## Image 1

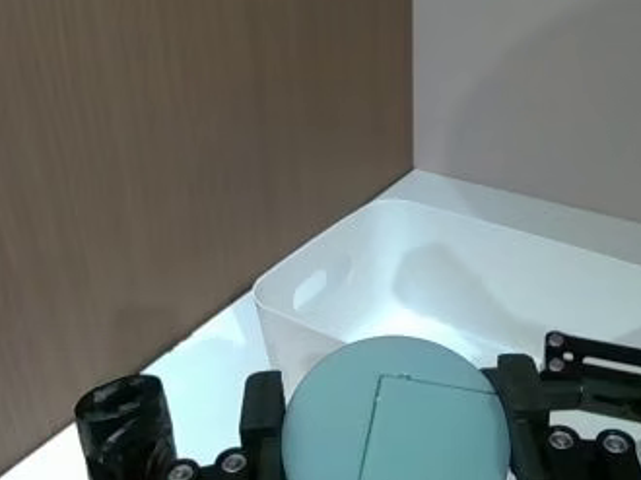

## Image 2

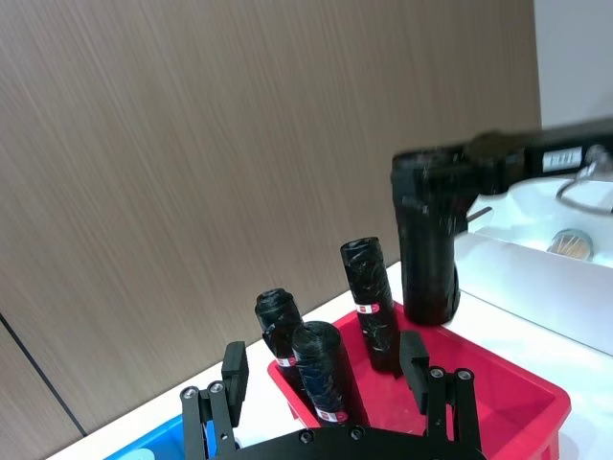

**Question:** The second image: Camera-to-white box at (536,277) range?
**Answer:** about 42.3 cm

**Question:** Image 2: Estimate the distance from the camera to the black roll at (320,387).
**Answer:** about 29.3 cm

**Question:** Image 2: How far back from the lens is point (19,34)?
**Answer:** about 40.5 cm

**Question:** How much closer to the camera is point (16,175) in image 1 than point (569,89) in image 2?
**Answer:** 19.9 cm

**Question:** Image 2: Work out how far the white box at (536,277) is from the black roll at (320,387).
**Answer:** about 28.8 cm

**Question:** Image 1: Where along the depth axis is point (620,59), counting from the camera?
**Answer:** about 77.3 cm

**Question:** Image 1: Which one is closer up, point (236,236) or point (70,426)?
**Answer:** point (70,426)

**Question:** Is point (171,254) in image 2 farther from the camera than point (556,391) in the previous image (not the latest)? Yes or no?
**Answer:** yes

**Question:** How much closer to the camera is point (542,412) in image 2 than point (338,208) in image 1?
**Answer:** 61.1 cm

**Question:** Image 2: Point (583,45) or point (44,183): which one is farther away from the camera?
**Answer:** point (583,45)

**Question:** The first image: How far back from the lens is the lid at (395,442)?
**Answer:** about 16.9 cm

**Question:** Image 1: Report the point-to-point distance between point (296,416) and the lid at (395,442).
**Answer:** about 2.2 cm

